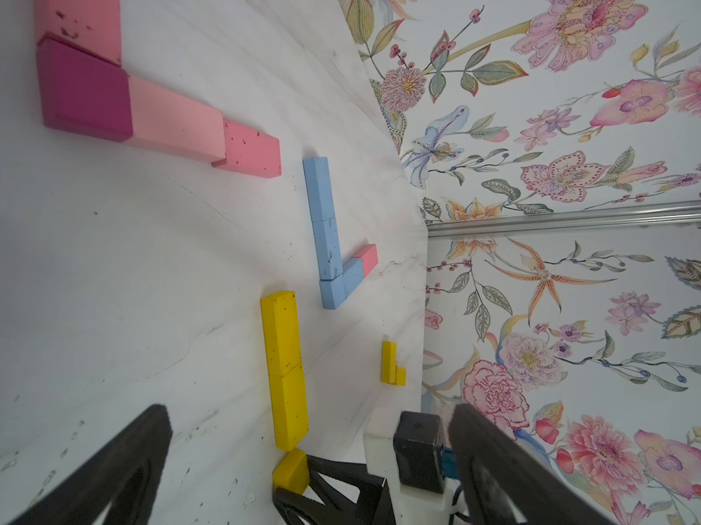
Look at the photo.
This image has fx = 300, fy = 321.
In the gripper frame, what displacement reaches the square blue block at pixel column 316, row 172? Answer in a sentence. The gripper should go 0.5 cm to the right, 2.5 cm up and 23.8 cm forward.
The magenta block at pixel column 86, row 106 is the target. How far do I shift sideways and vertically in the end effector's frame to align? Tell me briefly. Move 9.8 cm to the left and 8.5 cm up.
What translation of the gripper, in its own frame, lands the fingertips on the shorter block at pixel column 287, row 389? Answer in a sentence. It's 2.0 cm to the left, 11.1 cm down and 10.6 cm forward.
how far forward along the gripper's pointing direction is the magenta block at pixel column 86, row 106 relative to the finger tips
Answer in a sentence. In the pointing direction, the distance still to close between the jaws and the magenta block at pixel column 86, row 106 is 7.9 cm.
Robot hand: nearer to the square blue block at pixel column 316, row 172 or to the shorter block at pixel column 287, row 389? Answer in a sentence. In the comparison of the square blue block at pixel column 316, row 172 and the shorter block at pixel column 287, row 389, the gripper's nearest is the shorter block.
